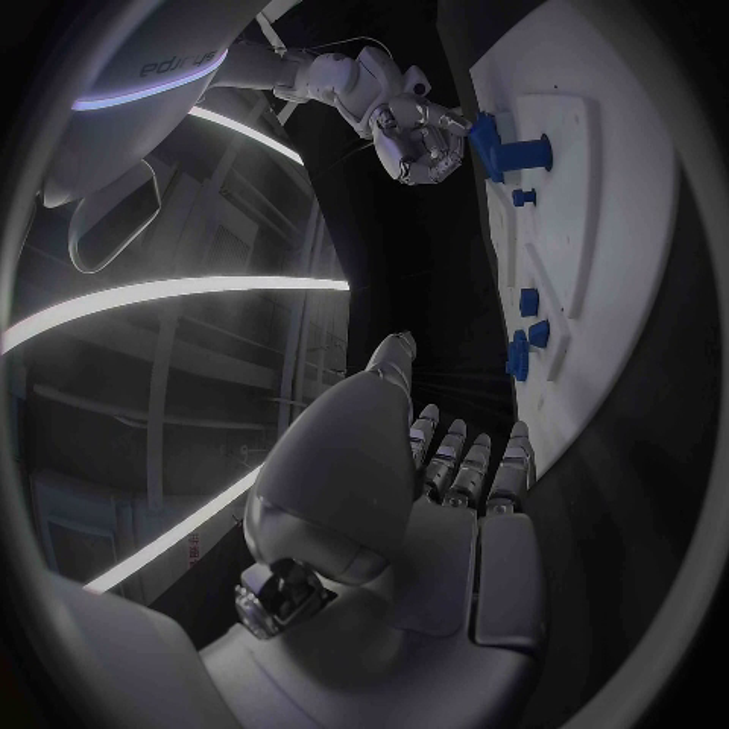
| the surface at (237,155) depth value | 5.4 ft |
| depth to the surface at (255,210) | 6.5 ft |
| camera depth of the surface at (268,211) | 7.0 ft |
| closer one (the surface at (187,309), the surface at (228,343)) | the surface at (187,309) |
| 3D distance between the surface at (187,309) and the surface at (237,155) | 5.1 ft |
